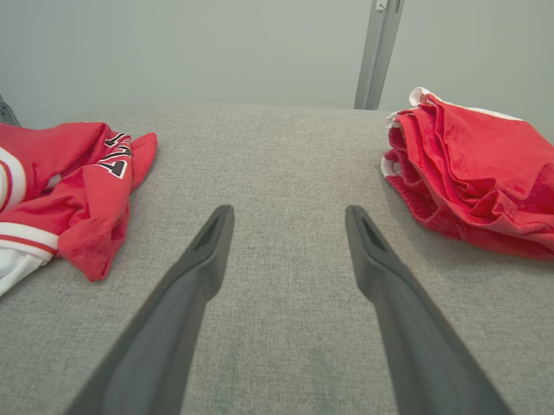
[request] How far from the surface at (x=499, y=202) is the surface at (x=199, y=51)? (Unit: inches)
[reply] About 27.7 inches.
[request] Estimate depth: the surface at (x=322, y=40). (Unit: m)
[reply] About 0.637 meters.
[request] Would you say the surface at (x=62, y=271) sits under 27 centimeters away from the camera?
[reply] Yep.
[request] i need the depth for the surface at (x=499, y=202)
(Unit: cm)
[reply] About 16.0 centimeters.
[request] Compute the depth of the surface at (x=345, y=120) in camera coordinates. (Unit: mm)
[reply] About 378 millimeters.
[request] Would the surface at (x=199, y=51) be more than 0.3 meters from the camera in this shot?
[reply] Yep.
